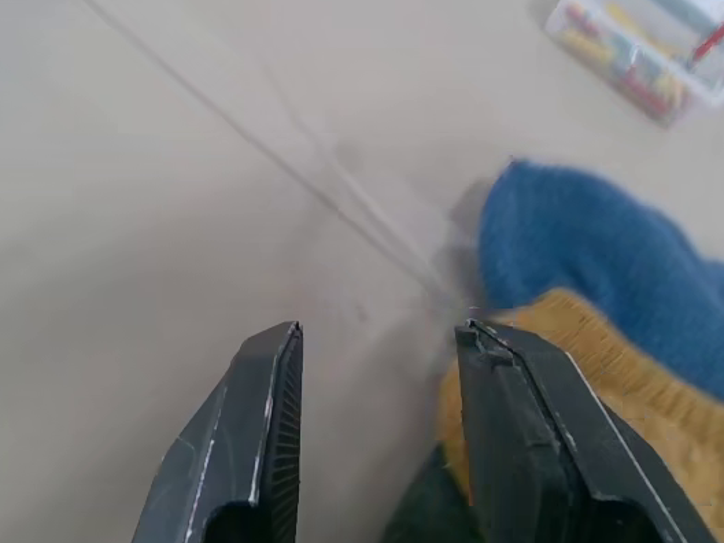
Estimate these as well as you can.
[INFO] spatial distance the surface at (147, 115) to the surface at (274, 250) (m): 0.055
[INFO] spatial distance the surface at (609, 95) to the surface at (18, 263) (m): 0.298
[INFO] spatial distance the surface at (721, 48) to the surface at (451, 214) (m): 0.290
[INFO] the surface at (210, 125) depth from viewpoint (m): 0.160
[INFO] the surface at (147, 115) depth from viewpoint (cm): 15.1
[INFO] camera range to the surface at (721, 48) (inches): 14.0
